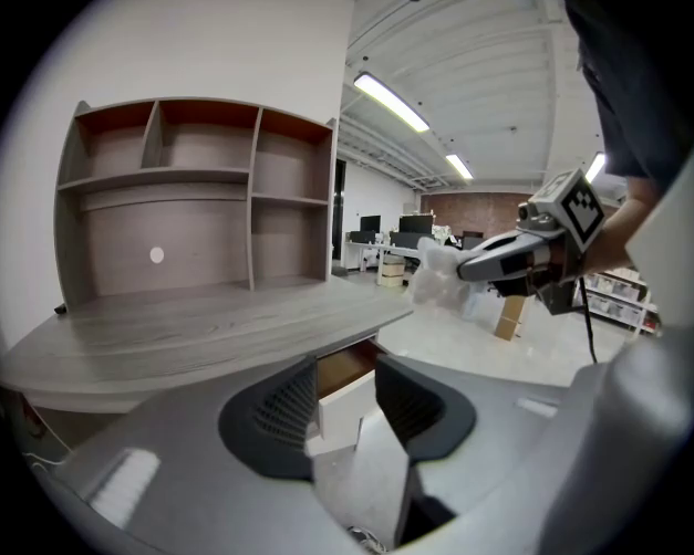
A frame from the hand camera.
Question: Compute the norm of the vector from the drawer at (343,372) to the spot at pixel (395,264).
Answer: 9.5 feet

Question: Say the depth of the drawer at (343,372).
Answer: 1.1 feet

Question: Which is closer: the spot at pixel (499,271), the spot at pixel (376,203)?
Answer: the spot at pixel (499,271)

Question: Calculate the distance from the spot at pixel (432,236) to the spot at pixel (392,258).
Answer: 3.2 feet

Question: Looking at this photo, would you say the spot at pixel (395,264) is nearer to the camera than the spot at pixel (282,206)? (yes/no)
Answer: no

Question: Give me the direct distance from the spot at pixel (282,206) to the spot at pixel (359,153).
Answer: 12.4 feet

Question: Tell me which of the spot at pixel (432,236) and the spot at pixel (359,153) sits nearer to the lens.
Answer: the spot at pixel (432,236)

